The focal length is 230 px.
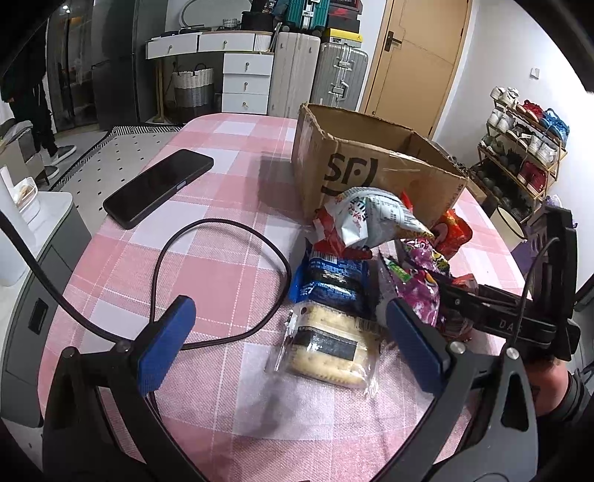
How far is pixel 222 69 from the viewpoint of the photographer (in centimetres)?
138.3

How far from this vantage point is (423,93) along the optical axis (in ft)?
5.654

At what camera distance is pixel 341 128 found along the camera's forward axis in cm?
31.9

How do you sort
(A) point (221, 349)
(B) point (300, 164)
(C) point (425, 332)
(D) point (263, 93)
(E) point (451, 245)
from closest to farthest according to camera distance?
(C) point (425, 332) < (A) point (221, 349) < (E) point (451, 245) < (B) point (300, 164) < (D) point (263, 93)

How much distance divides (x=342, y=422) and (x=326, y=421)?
1.3 cm

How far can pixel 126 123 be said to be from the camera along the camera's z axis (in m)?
1.409

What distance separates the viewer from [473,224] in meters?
0.344

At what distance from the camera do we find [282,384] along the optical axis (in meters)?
0.142

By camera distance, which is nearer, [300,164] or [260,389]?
[260,389]

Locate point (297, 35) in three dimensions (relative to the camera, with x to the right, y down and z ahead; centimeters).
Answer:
(4.4, -130.2, 109.4)

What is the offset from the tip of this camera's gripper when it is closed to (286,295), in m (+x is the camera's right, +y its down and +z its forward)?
(-0.004, 0.021, 0.066)

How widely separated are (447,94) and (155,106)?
287.4 centimetres

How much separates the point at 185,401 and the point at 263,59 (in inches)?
67.19

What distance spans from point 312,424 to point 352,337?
76 mm

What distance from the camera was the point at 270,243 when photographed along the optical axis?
0.760ft

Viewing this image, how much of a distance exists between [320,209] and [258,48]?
62.08 inches

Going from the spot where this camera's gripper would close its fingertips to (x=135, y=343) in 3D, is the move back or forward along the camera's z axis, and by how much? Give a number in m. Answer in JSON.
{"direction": "back", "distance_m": 0.068}

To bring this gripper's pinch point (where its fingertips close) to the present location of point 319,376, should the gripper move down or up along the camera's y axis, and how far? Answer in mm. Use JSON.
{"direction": "down", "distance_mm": 69}

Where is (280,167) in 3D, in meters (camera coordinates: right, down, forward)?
(-0.016, -0.101, 0.347)

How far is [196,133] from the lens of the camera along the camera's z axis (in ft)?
1.334

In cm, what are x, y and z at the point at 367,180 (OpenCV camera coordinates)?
(7.7, -5.2, 21.8)

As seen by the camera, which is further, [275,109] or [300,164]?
[275,109]

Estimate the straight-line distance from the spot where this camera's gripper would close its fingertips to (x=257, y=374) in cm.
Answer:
7.6

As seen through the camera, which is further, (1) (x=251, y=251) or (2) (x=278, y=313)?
(1) (x=251, y=251)

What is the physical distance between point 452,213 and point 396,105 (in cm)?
222.3

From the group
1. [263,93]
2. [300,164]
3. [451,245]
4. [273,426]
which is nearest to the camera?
[273,426]

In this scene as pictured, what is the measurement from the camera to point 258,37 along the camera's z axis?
111.6cm
